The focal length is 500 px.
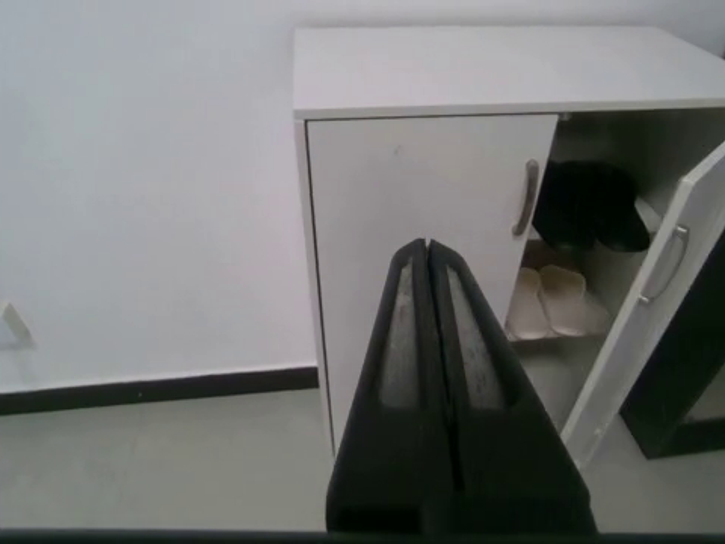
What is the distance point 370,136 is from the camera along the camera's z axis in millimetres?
378

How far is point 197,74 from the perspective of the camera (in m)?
0.566

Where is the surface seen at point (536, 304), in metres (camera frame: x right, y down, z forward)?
(0.249, 0.046, 0.693)

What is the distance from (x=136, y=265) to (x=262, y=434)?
0.363 metres

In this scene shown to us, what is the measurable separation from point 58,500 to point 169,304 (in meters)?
0.369

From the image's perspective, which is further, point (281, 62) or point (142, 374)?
point (142, 374)

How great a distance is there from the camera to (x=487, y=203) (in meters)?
0.434

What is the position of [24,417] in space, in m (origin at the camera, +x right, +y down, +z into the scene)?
(-0.601, 0.261, 0.905)

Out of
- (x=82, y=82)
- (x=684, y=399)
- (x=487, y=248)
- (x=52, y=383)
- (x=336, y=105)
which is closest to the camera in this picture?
(x=336, y=105)

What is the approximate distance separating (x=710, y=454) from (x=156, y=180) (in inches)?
40.02

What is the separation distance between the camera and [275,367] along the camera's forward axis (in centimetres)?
90.3

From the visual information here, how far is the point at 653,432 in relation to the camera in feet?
2.546

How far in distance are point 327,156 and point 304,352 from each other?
56.0cm

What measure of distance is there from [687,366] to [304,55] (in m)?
0.665

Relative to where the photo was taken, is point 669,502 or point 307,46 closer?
point 307,46

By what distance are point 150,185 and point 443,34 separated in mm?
403

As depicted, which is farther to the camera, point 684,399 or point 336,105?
point 684,399

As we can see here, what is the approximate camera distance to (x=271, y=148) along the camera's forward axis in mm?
628

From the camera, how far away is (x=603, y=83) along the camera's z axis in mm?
407

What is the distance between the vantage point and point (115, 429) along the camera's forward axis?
88.4cm

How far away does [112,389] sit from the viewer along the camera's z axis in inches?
34.79

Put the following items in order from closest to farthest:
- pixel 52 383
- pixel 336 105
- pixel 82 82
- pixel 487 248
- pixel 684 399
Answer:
pixel 336 105, pixel 487 248, pixel 82 82, pixel 684 399, pixel 52 383

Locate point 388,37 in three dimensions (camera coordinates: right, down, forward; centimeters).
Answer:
(2.8, -24.0, 50.6)
